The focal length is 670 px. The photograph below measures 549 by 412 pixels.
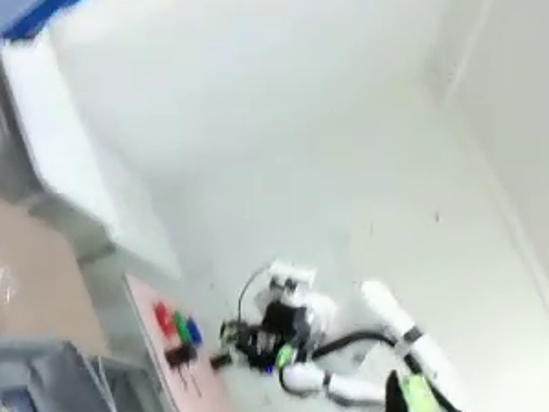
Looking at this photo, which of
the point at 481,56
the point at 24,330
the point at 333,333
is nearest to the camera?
the point at 24,330

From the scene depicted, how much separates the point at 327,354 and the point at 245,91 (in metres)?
2.142

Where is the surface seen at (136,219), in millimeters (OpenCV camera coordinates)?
(-546, 54, 2612)

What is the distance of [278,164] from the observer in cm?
370.5

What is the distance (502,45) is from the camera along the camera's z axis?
2.744 meters

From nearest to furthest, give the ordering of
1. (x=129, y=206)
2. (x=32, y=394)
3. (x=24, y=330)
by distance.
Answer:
(x=32, y=394) < (x=24, y=330) < (x=129, y=206)

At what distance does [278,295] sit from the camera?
1108 mm

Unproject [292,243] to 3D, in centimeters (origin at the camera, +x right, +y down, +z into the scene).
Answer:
(10.3, 20.4, 363.1)

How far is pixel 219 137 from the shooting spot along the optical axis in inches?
136.15

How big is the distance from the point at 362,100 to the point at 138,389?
275.3 cm

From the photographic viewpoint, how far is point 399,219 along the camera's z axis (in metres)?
3.570

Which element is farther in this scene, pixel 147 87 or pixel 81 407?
pixel 147 87

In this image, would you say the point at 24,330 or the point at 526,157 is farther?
the point at 526,157

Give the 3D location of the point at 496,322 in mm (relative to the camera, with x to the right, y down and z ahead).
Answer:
(1207, 609, 3425)

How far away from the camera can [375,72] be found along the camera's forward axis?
3.409 m

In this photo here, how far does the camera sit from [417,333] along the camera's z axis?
3.667ft

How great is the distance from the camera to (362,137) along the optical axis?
366.0 centimetres

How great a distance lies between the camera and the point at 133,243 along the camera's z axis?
2389mm

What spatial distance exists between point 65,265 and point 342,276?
2438 millimetres

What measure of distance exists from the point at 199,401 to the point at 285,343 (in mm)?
1461

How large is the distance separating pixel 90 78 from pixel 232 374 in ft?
5.875

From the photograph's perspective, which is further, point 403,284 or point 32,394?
point 403,284

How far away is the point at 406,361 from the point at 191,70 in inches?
75.43
